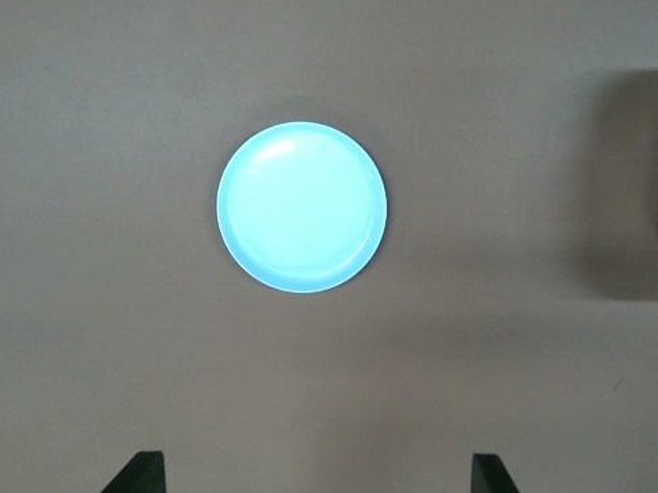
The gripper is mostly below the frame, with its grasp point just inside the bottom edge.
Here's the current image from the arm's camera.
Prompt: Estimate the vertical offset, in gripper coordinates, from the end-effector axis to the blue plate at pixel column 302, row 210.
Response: Shift 11.0 centimeters up.

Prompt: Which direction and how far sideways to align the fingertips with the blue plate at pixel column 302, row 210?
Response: 4.4 centimeters to the left or so.

